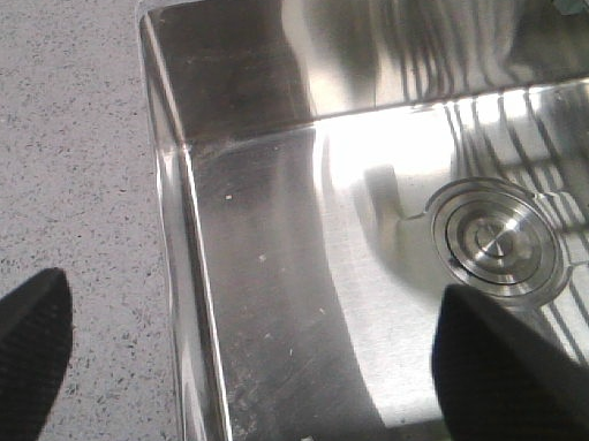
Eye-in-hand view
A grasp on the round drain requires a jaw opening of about 10.7 centimetres.
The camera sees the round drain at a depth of 52.6 centimetres.
